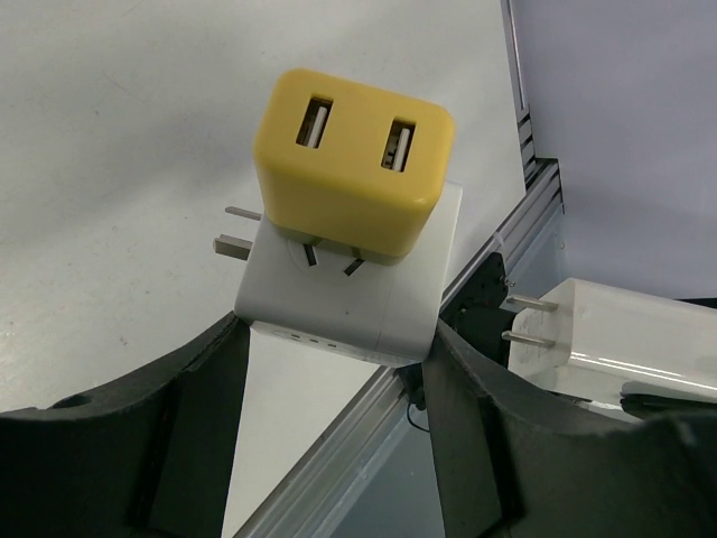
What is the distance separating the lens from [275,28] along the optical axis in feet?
0.89

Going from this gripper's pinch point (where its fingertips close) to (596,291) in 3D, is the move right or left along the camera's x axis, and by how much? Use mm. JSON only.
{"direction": "right", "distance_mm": 81}

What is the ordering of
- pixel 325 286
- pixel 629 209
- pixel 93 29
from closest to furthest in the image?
1. pixel 325 286
2. pixel 93 29
3. pixel 629 209

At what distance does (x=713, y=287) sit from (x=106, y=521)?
72.9cm

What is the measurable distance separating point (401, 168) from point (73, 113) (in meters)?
0.19

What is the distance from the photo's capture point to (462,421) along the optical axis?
99mm

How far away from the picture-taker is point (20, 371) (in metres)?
0.21

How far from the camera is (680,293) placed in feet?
2.02

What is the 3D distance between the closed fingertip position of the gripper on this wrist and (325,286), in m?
0.03

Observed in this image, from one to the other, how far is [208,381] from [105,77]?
0.605 ft

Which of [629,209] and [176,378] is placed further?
[629,209]

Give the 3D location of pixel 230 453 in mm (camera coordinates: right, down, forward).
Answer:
(-36, 52, 125)

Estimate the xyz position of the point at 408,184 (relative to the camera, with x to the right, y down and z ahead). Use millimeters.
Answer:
(11, -18, 91)

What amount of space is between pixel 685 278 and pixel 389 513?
506mm

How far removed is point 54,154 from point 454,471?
21.9 cm

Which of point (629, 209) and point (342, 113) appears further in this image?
point (629, 209)

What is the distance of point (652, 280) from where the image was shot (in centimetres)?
63.4

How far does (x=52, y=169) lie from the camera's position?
0.20m

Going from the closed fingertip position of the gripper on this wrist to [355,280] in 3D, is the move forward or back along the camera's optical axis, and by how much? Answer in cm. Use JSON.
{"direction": "back", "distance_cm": 2.2}

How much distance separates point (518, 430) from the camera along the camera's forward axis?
0.07 metres

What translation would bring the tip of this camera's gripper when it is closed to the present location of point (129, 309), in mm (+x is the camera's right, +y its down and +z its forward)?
(-120, 3, 93)

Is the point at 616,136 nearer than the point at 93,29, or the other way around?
the point at 93,29

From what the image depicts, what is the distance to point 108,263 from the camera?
230mm

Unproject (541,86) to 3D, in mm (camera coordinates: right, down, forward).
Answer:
(236, -236, 555)

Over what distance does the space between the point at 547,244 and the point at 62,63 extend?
1.999 feet

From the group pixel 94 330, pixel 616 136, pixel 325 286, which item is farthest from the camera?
pixel 616 136

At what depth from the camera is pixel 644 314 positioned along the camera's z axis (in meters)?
0.14
